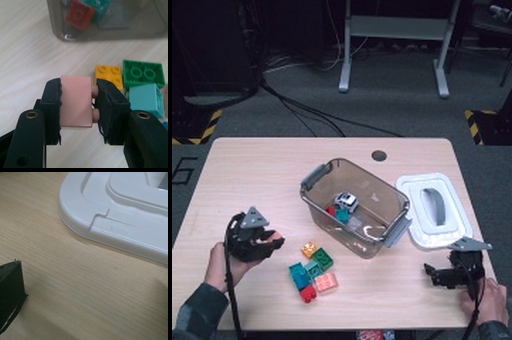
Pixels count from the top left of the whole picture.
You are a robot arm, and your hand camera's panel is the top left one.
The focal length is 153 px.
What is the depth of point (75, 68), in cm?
21.3
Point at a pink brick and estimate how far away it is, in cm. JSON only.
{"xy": [76, 101], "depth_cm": 10.0}
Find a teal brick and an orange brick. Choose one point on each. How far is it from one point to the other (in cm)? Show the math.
Teal brick: pixel (143, 100), depth ≈ 16.8 cm
Orange brick: pixel (109, 74), depth ≈ 18.7 cm
Gap in the image plane ≈ 4.4 cm
Depth gap = 18.7 − 16.8 = 1.9 cm
Straight-line distance = √(gap in the image plane² + depth gap²) = √(4.4² + 1.9²) = 4.8 cm
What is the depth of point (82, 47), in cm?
22.8
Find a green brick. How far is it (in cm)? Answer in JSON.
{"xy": [143, 72], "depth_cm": 18.5}
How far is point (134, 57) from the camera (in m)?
0.22
